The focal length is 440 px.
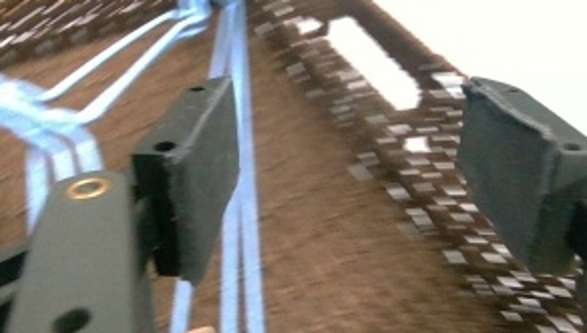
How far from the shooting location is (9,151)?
10.99 inches

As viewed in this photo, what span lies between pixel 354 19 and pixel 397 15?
1.25 inches

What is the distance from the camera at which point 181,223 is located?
8.2 centimetres

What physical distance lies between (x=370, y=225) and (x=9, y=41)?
288 millimetres

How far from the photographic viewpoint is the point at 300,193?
28.7cm

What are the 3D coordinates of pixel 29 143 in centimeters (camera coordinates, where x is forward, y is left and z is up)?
(28.4, 16.7, 1.5)

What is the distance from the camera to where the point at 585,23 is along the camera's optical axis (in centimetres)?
45.0

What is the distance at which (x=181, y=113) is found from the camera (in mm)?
93

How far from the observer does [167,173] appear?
0.078m

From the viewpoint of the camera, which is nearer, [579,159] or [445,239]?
[579,159]

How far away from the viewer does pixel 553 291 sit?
0.209 metres

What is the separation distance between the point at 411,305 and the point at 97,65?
0.276 meters

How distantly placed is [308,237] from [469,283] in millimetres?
101

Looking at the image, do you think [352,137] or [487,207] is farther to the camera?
[352,137]

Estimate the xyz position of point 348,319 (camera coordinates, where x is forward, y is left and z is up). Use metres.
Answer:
(0.244, -0.031, -0.085)

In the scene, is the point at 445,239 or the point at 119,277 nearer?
the point at 119,277

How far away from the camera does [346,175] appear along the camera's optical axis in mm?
298
